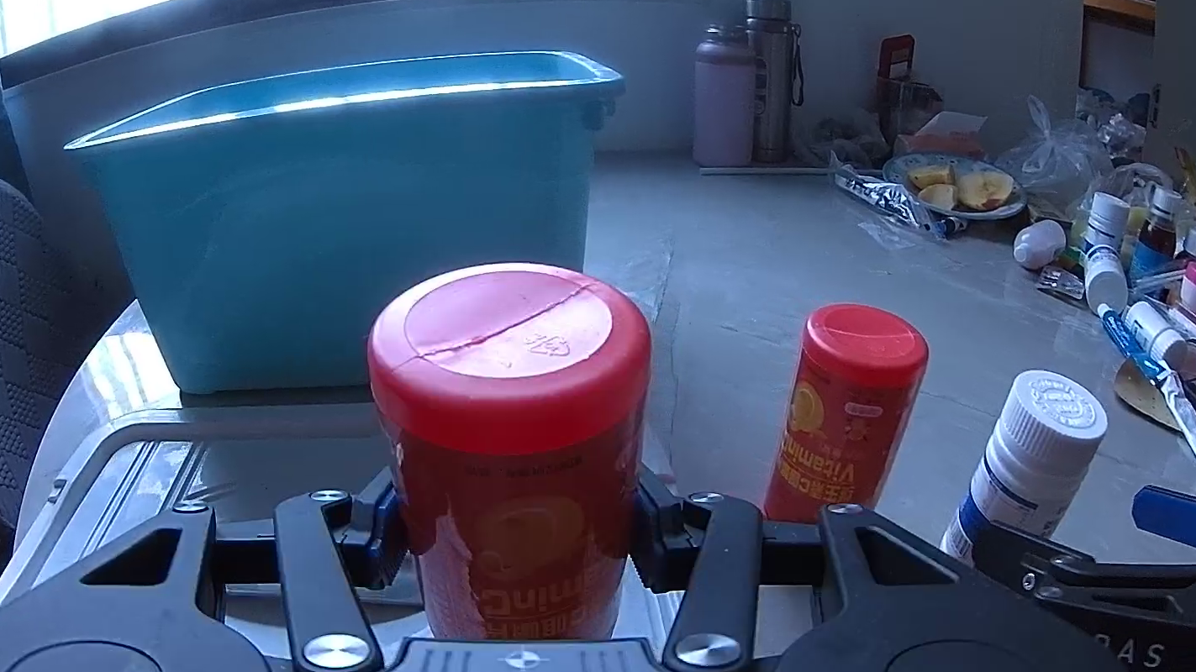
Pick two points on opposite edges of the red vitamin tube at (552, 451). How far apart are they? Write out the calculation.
Actual size ≈ 4.1 cm
Endpoints: (392, 451), (639, 451)
Apparent size = 639 - 392 = 247 px
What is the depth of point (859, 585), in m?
0.068
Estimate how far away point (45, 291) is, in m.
0.707
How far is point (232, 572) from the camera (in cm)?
9.0
